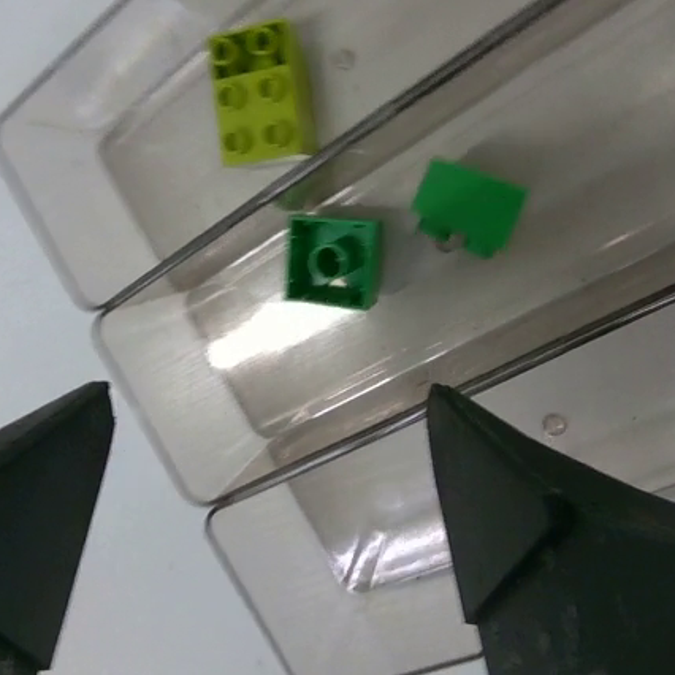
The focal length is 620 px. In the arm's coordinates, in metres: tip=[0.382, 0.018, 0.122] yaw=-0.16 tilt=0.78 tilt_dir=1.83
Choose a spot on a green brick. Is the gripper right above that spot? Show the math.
Green brick: at (335, 252)
Spot straight below the gripper: (378, 325)
Offset right in the image: about -0.013 m
Offset up in the image: about 0.029 m
Image right, in the arm's axes = (cos(yaw), sin(yaw)) = (cos(-0.16), sin(-0.16)) = (0.987, -0.159)
Image up, in the arm's axes = (-sin(yaw), cos(yaw)) = (0.159, 0.987)
Move = offset right * image right + offset up * image up = -0.013 * (0.987, -0.159) + 0.029 * (0.159, 0.987) = (-0.008, 0.031) m
Target = tip + move = (0.382, 0.018) + (-0.008, 0.031) = (0.374, 0.049) m
Length of the move = sqrt((-0.008)^2 + 0.031^2) = 0.032 m
Lined up (within 0.02 m)? 0.032 >= 0.02, so no
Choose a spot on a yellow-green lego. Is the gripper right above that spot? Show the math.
Yellow-green lego: at (257, 65)
Spot straight below the gripper: (378, 325)
Offset right in the image: about -0.042 m
Offset up in the image: about 0.097 m
Image right, in the arm's axes = (cos(yaw), sin(yaw)) = (cos(-0.16), sin(-0.16)) = (0.987, -0.159)
Image up, in the arm's axes = (-sin(yaw), cos(yaw)) = (0.159, 0.987)
Move = offset right * image right + offset up * image up = -0.042 * (0.987, -0.159) + 0.097 * (0.159, 0.987) = (-0.026, 0.102) m
Target = tip + move = (0.382, 0.018) + (-0.026, 0.102) = (0.356, 0.120) m
Length of the move = sqrt((-0.026)^2 + 0.102^2) = 0.105 m
Lined up (within 0.02 m)? 0.105 >= 0.02, so no
